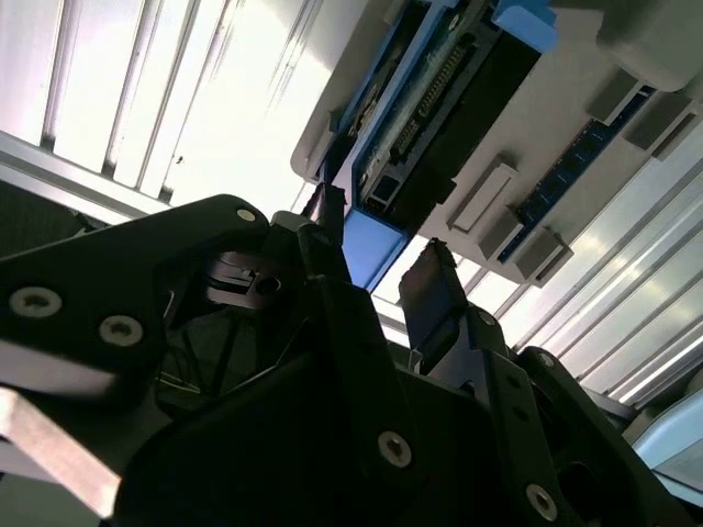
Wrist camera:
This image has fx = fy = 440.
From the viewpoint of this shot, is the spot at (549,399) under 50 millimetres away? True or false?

False

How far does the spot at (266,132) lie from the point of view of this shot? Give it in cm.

28.7 centimetres

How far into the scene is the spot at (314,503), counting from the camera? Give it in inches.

2.3 inches

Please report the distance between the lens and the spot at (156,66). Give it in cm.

26.5 centimetres

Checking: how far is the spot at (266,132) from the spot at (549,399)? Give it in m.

0.241 metres

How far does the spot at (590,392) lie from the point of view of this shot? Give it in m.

0.420 metres

